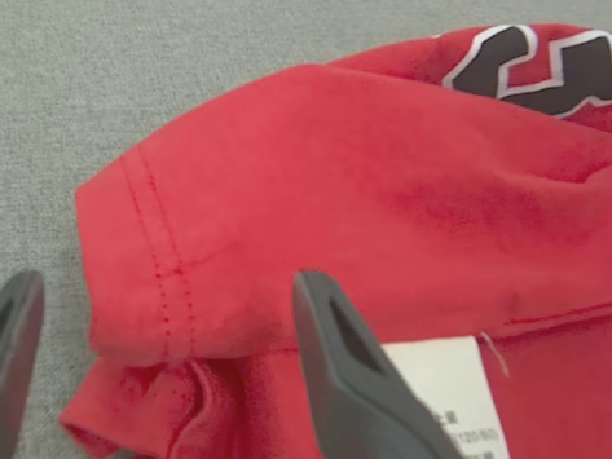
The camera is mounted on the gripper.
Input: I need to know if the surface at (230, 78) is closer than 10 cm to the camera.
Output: no
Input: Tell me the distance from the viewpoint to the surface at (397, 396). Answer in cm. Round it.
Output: 8
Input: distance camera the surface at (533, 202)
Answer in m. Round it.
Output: 0.17
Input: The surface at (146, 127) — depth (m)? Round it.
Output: 0.20
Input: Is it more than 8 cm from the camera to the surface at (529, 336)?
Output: yes
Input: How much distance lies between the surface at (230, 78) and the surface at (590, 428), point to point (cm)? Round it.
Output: 16
